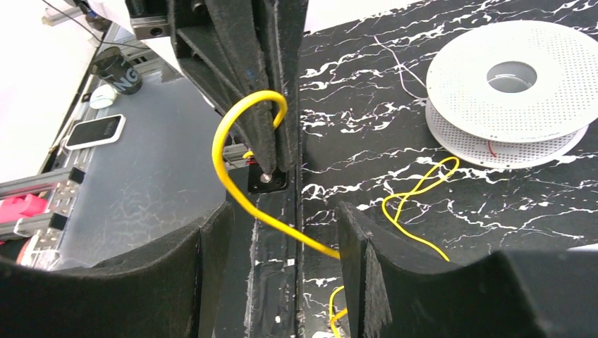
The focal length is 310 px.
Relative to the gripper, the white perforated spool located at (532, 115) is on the right.
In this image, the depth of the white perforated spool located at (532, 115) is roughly 13.7 in.
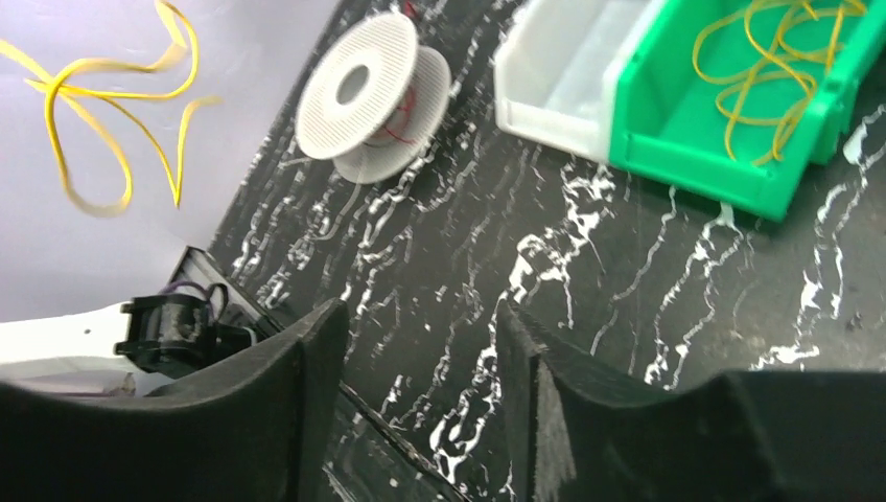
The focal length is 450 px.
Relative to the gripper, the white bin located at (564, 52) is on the right.
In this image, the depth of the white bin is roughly 16.7 in.
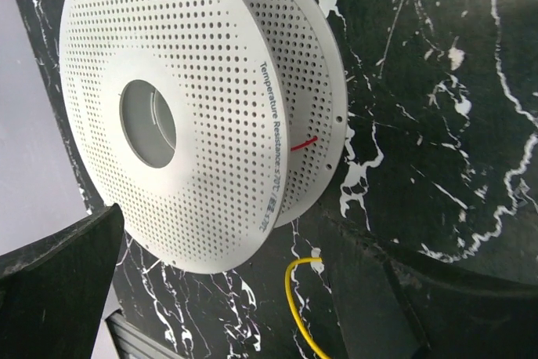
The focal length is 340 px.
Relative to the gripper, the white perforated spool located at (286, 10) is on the right.
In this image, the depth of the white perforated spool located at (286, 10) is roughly 7.4 in.
